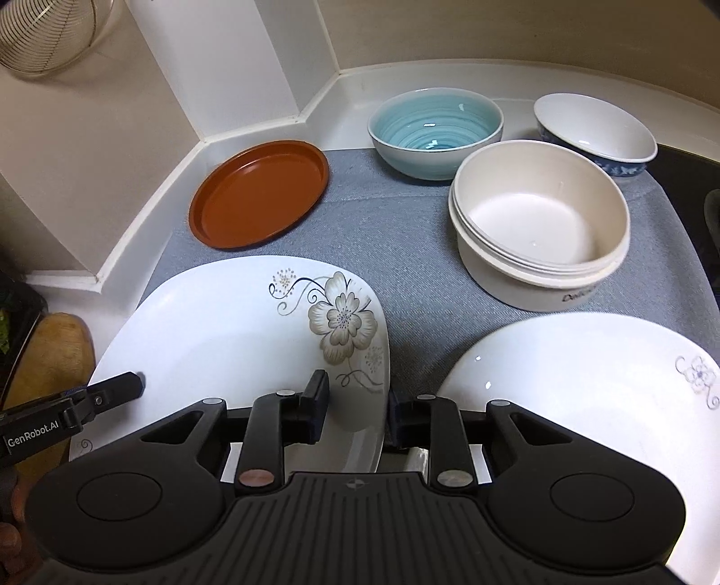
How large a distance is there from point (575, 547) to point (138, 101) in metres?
0.436

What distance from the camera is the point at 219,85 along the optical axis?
296 millimetres

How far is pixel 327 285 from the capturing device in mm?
180

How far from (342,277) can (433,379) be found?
7.9 centimetres

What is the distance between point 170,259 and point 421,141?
0.275 m

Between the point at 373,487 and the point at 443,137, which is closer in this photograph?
the point at 373,487

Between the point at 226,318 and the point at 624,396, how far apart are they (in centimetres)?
23.7

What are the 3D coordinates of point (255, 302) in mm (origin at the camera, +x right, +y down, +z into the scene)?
(-59, 0, 192)

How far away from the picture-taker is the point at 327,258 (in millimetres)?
260

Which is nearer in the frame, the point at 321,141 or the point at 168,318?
the point at 168,318

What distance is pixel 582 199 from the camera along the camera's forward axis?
0.657 feet

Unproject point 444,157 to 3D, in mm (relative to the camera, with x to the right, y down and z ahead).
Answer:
(68, -112, 238)

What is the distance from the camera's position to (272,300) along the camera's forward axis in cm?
18.9

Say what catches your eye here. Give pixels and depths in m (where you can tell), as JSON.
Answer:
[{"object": "white raised ledge", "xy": [149, 211], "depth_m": 0.300}, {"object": "blue-and-white bowl", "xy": [593, 131], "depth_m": 0.232}, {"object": "light blue bowl", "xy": [434, 126], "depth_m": 0.297}, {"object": "wire strainer", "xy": [49, 32]}, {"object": "grey mat", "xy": [405, 251], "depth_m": 0.246}, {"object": "brown round plate", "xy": [261, 193], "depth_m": 0.322}]

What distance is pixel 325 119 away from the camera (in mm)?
361

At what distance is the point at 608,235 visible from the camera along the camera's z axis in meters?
0.176

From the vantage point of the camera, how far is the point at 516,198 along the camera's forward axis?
23.6 cm
